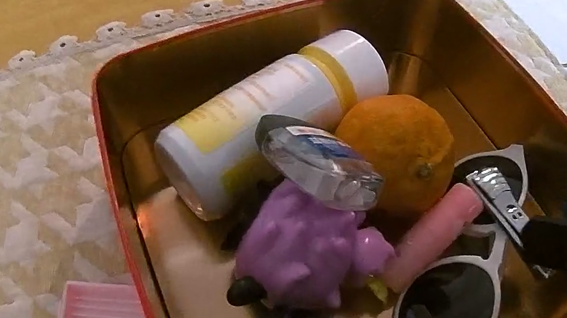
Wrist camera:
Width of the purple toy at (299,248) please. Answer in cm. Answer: 4.3 cm.
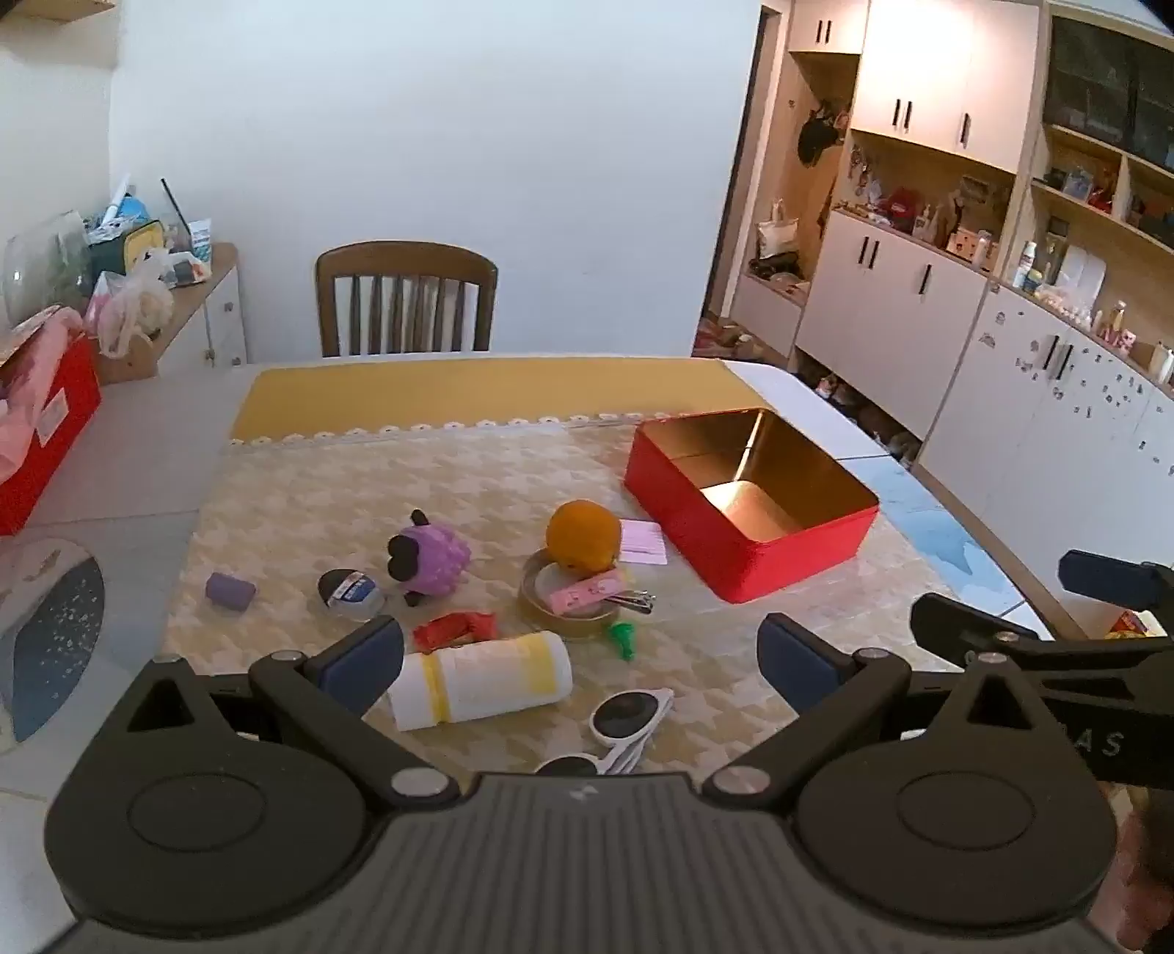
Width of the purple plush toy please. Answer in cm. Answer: 5.7 cm.
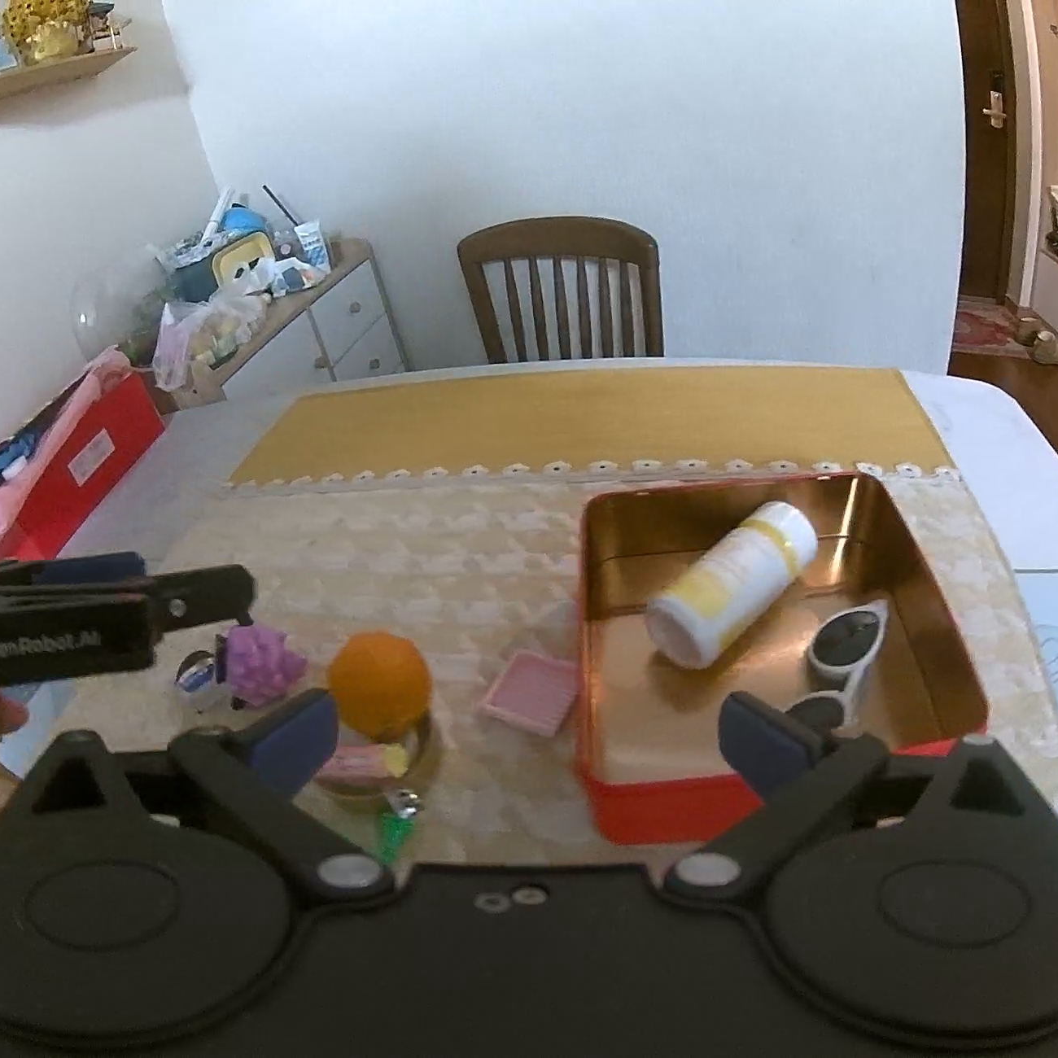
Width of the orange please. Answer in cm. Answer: 5.1 cm.
